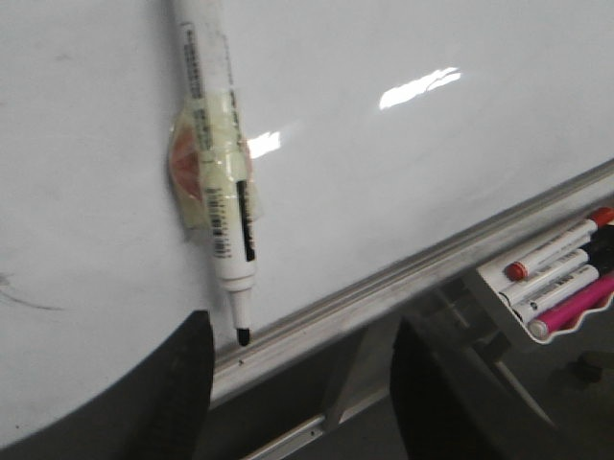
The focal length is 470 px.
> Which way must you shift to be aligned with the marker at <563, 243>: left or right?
right
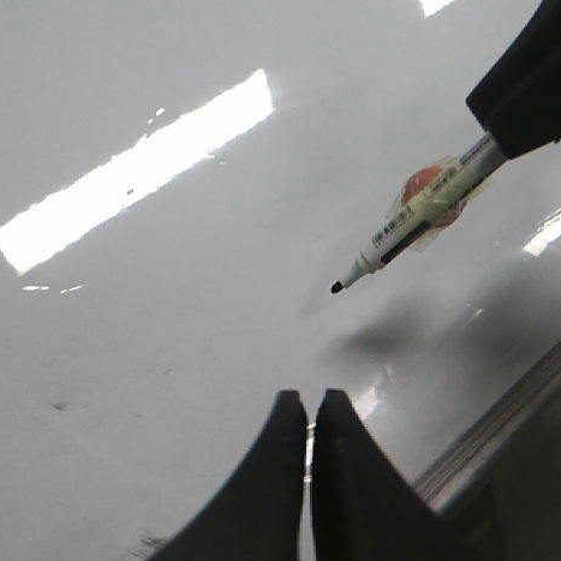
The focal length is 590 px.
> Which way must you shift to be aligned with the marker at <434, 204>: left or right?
right
